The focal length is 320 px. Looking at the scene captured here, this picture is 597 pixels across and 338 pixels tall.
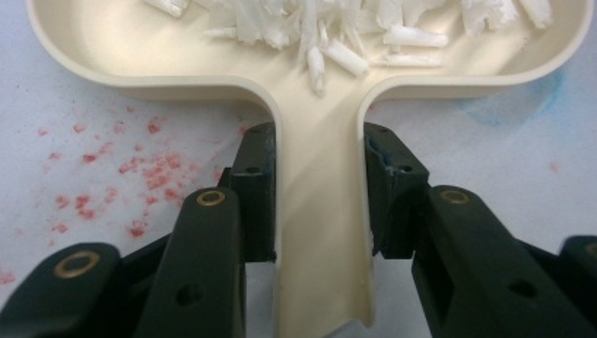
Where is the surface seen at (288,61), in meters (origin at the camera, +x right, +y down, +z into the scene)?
(-0.003, -0.036, 0.106)

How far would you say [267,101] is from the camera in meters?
0.09

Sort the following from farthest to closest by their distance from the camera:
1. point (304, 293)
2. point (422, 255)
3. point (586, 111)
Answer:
point (586, 111)
point (304, 293)
point (422, 255)

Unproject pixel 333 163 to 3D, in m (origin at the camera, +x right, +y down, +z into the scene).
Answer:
(0.011, -0.002, 0.100)

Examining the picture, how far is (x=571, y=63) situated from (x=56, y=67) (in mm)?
192

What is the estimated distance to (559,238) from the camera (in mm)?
112

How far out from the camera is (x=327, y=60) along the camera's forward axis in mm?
106

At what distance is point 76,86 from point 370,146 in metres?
0.11

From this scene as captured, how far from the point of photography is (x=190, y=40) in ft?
0.35

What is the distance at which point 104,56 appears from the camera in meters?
0.11

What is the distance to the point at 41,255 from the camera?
10.7cm

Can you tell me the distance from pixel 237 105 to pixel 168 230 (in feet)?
0.16

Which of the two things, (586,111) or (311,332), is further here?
(586,111)

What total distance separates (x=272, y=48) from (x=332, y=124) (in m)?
0.03

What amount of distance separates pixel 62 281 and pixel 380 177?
0.213 feet

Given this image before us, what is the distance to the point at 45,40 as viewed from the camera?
0.09 meters

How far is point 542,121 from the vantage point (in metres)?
0.12

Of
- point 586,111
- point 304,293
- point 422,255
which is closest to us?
point 422,255

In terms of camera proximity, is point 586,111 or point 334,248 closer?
point 334,248

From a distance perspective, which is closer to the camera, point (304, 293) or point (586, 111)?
point (304, 293)

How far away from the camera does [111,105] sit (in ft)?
0.37

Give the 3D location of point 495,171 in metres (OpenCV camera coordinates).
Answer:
(0.072, 0.001, 0.114)

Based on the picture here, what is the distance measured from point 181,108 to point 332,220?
6.7 centimetres
